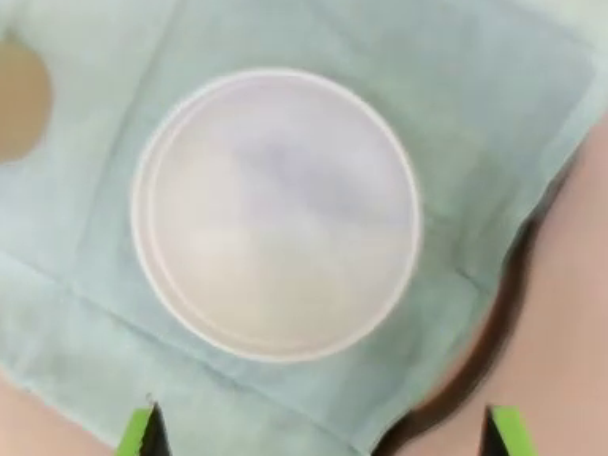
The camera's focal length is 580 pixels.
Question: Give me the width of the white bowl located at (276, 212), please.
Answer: ~4.9 inches

